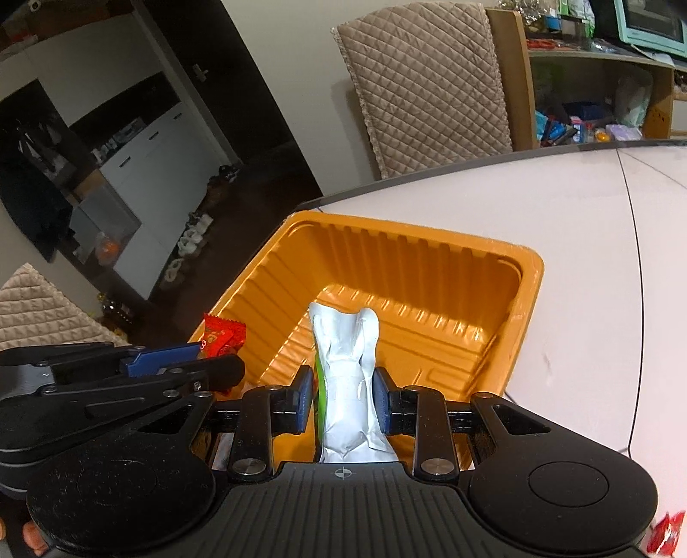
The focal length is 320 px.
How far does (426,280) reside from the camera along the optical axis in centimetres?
23.1

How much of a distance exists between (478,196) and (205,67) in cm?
282.8

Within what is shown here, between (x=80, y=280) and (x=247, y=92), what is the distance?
1.947 m

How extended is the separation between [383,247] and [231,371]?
0.141 meters

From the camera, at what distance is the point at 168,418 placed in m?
0.073

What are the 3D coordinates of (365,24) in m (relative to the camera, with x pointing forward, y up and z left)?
(0.628, 0.727, -0.062)

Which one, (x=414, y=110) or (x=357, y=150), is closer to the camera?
(x=414, y=110)

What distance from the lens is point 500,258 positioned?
181mm

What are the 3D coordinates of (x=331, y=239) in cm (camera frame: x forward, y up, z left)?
(26.9, 4.8, 0.9)

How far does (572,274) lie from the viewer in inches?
8.66

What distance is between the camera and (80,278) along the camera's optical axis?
155.3 cm

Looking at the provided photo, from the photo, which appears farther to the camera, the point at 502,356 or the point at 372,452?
the point at 502,356

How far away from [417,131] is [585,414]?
2.917 feet

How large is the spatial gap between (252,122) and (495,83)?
7.585 ft

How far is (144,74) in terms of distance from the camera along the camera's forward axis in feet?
5.566

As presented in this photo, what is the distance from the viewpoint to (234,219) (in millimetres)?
2119

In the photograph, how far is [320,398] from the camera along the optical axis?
0.129m

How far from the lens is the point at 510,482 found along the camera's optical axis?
0.048 metres

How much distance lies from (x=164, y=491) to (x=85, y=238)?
217.7 centimetres

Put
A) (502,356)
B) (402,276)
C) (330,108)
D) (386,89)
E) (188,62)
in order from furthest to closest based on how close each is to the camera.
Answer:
1. (188,62)
2. (330,108)
3. (386,89)
4. (402,276)
5. (502,356)

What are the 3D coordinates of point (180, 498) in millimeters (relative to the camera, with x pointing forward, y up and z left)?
(43, -36, 29)

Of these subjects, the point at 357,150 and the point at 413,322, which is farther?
the point at 357,150

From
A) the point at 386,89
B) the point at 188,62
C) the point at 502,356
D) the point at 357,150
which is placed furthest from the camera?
the point at 188,62
